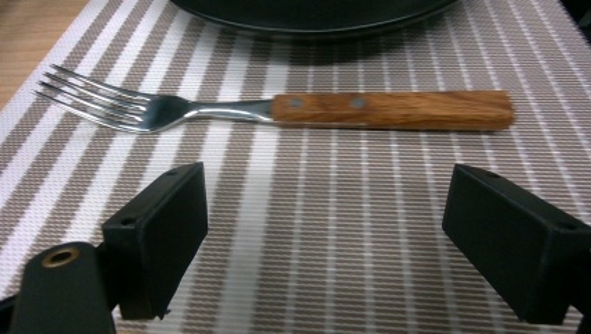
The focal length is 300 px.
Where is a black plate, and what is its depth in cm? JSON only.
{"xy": [314, 18], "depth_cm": 16.5}
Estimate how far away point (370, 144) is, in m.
0.131
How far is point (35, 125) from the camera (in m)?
0.153
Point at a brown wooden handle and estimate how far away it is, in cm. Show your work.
Position in the image: (474, 109)
Opposite edges: (272, 110), (512, 110)
Size in the image = 512 - 272 = 240 px
True size ≈ 9.9 cm
Distance from the camera = focal length · true size / size in the image = 300 · 9.9 / 240 = 12.4 cm
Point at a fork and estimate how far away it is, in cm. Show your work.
Position in the image: (124, 109)
Opposite edges: (42, 96), (511, 122)
Size in the image = √((511 - 42)² + (122 - 96)²) = 470 px
True size ≈ 22.8 cm
Distance from the camera = focal length · true size / size in the image = 300 · 22.8 / 470 = 14.6 cm
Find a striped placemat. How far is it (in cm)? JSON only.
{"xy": [329, 258], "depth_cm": 10.6}
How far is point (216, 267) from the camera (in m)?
0.108
